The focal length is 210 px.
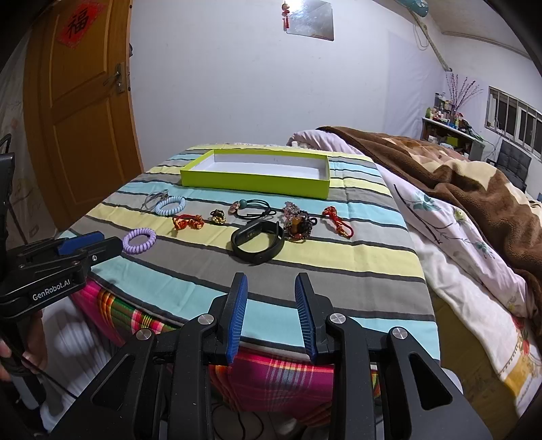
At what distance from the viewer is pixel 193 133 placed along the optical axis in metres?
1.296

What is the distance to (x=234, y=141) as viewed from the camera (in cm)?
140.8

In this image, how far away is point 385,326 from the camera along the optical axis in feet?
0.495

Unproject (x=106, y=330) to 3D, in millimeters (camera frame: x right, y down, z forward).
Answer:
(-200, 126, 172)

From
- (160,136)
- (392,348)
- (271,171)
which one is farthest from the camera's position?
(160,136)

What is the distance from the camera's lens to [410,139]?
0.899 m

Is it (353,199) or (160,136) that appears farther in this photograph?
(160,136)

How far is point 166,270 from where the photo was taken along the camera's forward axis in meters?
0.209

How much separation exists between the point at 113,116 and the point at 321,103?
1.445 m

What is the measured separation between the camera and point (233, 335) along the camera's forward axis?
0.074 meters

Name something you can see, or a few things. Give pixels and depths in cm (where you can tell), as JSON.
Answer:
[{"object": "brown blanket", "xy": [474, 189]}, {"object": "red tassel charm", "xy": [336, 218], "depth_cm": 27.5}, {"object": "red knot charm", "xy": [188, 222], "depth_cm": 28.4}, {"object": "purple coil hair tie", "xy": [139, 240]}, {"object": "beaded bracelet", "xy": [298, 226]}, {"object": "empty lime-green box", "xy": [254, 182], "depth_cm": 34.6}]

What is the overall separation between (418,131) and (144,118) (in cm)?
266.7

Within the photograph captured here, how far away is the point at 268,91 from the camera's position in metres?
1.246

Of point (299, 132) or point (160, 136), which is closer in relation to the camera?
point (299, 132)

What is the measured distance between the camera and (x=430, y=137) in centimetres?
167.4

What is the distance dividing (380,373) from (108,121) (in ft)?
4.451

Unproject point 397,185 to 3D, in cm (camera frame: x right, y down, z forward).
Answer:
(34.8, -11.2, 48.2)

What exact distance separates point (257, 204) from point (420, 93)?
2468mm
